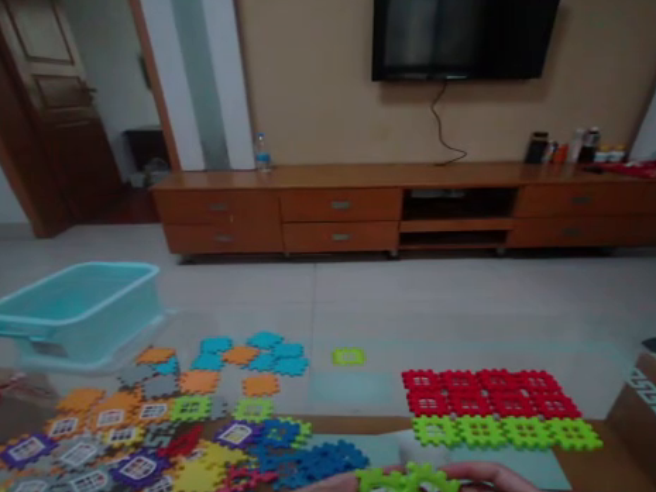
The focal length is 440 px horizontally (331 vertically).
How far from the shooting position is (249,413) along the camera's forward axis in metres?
0.557

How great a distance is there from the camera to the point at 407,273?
76.70 inches

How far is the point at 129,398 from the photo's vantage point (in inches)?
23.55

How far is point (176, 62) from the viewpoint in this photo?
191.0cm

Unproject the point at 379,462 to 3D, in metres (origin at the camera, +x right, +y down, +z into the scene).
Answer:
(0.061, 0.343, 0.486)

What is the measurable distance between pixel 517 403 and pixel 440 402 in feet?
0.339

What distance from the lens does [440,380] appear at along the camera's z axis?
0.619 metres

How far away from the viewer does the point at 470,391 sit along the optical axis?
58.8 centimetres

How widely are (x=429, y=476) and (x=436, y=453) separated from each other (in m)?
0.217

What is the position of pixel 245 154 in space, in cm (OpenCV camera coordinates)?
(-39.2, -56.4, 218.0)

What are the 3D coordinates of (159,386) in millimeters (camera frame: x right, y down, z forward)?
(-249, 276, 621)

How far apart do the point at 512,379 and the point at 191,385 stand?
0.473 metres

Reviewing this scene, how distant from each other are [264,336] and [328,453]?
0.327 meters

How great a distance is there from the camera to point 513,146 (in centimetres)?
217.1

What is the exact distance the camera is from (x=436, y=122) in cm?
205.8

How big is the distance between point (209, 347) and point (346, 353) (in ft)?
0.775

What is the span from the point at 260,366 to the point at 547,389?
1.393ft

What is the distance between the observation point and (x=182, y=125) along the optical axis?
82.78 inches
